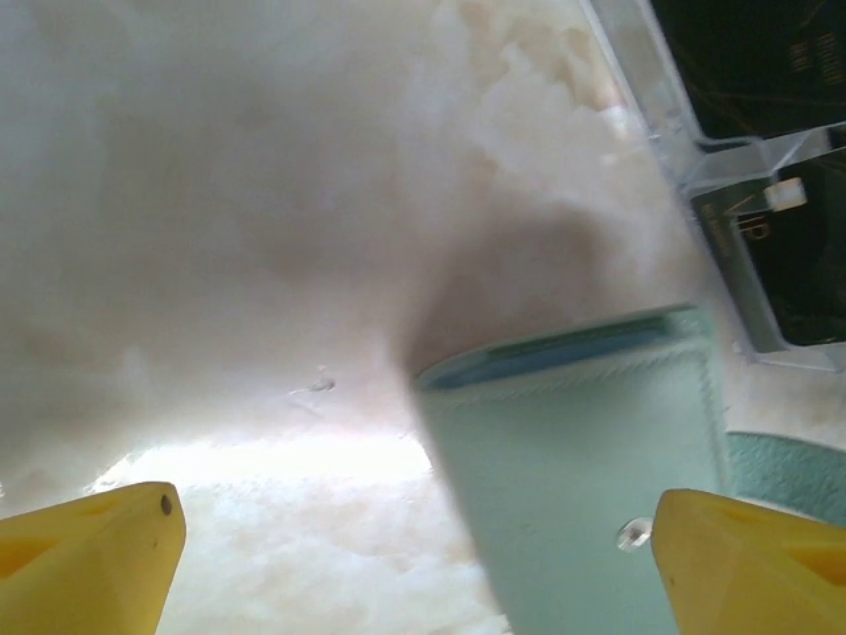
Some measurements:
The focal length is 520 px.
With respect to the gripper tips, the lateral displacement of the card holder seen at [580, 476] is 4.2 centimetres to the right.
For the fingertips to be even with the card holder seen at [580, 476], the arm must advance 3.4 centimetres.
